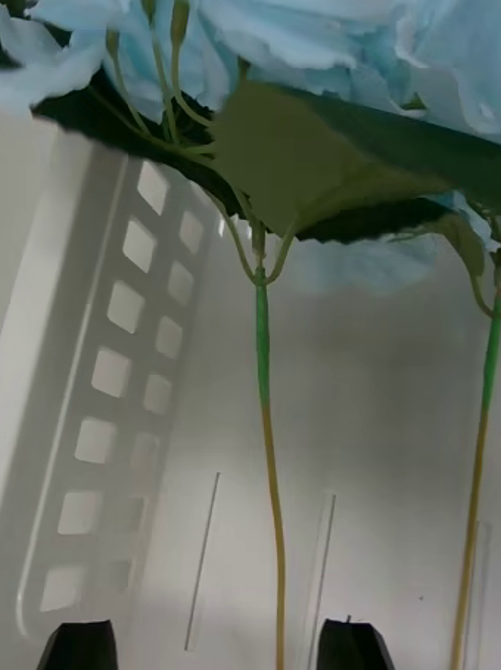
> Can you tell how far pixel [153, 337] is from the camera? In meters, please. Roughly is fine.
approximately 0.24 m
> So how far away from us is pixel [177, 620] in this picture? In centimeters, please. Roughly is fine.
approximately 23 cm
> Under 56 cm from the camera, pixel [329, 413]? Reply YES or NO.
YES
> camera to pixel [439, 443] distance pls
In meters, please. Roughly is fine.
approximately 0.24 m
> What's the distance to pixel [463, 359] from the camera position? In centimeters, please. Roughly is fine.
approximately 25 cm
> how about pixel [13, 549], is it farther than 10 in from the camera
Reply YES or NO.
NO
